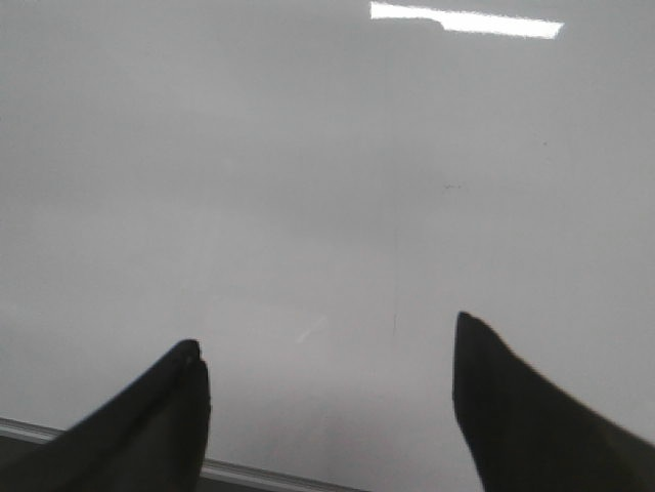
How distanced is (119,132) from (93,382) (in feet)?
0.656

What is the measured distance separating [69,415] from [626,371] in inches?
16.05

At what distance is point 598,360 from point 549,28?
0.201m

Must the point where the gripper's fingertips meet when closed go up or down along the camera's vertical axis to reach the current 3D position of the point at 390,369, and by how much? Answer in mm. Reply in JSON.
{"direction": "down", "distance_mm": 60}

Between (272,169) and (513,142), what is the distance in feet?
0.452

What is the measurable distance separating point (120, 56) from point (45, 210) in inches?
4.71

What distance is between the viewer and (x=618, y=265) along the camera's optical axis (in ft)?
0.963

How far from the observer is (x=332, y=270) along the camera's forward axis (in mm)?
323

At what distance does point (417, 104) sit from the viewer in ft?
0.911

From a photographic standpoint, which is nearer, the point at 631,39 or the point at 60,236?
the point at 631,39

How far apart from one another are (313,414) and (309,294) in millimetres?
98

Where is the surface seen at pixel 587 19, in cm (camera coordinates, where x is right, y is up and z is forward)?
(13.0, 10.5, 25.0)

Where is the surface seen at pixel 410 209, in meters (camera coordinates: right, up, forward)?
(0.052, 0.015, 0.300)

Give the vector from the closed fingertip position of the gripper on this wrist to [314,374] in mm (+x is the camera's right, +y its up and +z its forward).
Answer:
(-10, -67, 239)

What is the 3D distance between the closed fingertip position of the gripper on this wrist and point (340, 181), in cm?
19.5

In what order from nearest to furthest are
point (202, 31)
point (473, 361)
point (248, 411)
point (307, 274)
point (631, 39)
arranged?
point (473, 361) → point (631, 39) → point (202, 31) → point (307, 274) → point (248, 411)

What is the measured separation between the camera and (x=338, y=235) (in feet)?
1.029

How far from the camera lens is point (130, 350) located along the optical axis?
373 mm

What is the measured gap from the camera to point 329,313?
33.5cm

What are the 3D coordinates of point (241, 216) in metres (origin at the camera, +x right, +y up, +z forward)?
(-0.053, 0.011, 0.320)

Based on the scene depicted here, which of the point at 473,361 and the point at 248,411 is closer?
the point at 473,361

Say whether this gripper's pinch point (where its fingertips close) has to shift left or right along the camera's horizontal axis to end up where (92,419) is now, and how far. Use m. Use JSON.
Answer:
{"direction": "left", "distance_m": 0.040}

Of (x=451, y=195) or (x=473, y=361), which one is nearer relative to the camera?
(x=473, y=361)

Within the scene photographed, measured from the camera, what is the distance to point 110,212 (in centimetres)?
33.3

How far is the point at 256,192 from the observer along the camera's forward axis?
12.26 inches

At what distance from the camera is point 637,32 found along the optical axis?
24.9 centimetres

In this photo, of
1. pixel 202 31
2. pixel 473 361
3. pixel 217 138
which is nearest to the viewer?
pixel 473 361
